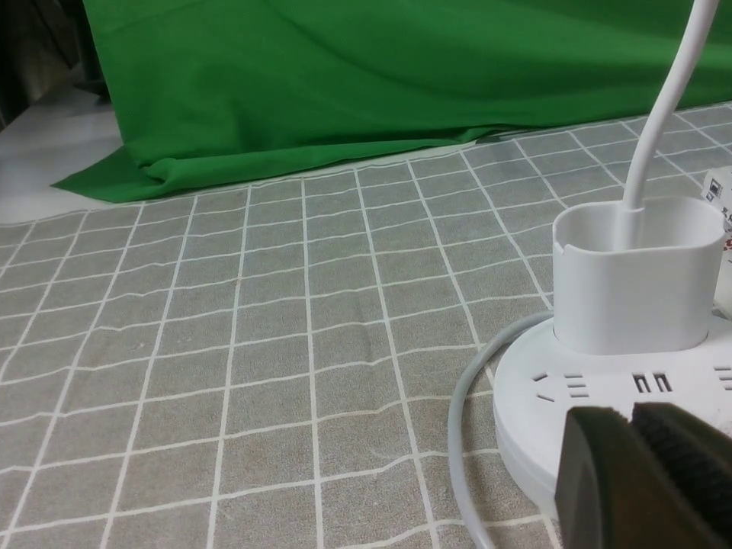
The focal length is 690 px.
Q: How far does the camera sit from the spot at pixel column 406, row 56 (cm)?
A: About 61.8 centimeters
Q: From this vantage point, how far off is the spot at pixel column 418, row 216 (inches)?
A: About 20.7 inches
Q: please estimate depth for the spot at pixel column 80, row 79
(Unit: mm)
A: About 1015 millimeters
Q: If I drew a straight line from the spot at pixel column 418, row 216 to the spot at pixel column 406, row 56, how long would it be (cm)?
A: About 17.8 centimeters
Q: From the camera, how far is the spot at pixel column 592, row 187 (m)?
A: About 0.521 meters
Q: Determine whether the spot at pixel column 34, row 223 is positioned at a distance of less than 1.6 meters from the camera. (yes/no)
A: Yes
